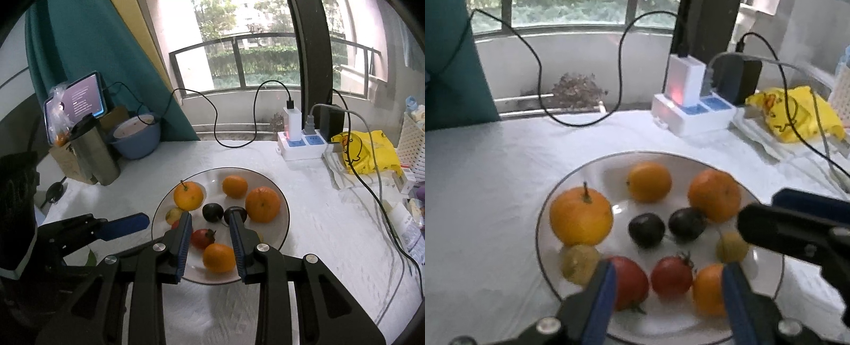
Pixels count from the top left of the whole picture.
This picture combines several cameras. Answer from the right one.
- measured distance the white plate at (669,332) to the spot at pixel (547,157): 0.207 m.
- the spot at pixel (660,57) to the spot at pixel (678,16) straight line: 1.460 m.
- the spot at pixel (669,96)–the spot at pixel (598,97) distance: 1.280 m.
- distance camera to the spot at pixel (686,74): 0.337 m.
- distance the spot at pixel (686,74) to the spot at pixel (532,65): 1.547 m.
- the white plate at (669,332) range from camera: 0.162 m.
